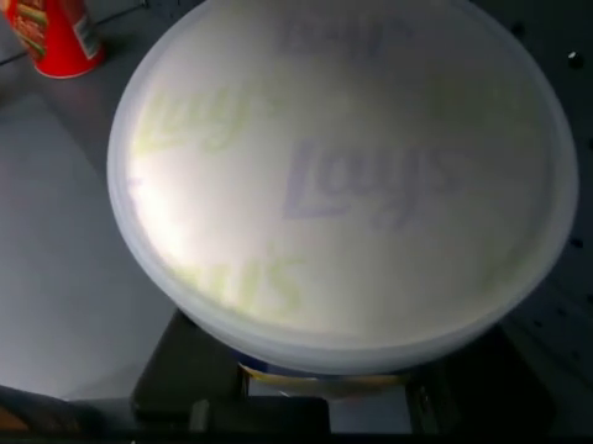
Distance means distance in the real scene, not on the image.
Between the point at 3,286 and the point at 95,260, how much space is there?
0.06 metres

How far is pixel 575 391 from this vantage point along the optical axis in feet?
0.81

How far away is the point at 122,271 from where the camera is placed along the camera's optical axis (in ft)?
0.90

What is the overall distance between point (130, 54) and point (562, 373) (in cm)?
44.7

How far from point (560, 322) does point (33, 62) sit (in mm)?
484

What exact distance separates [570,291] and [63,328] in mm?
304

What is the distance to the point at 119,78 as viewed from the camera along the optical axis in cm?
38.0

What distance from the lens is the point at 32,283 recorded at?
0.874ft

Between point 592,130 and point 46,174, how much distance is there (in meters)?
0.36

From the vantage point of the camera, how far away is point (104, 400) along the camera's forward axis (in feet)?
0.76

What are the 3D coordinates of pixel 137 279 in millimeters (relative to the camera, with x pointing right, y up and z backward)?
(-110, -40, -272)

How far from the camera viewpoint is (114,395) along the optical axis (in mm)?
232

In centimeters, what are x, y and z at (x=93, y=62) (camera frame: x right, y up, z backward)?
(-19.0, 14.9, -36.6)

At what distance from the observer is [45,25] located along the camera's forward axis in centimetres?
31.8

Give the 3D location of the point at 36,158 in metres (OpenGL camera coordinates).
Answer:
(-0.215, 0.052, -0.323)

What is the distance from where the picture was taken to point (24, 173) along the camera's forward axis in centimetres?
31.4

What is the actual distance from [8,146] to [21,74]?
0.299 ft

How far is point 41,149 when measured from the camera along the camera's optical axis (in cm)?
32.8
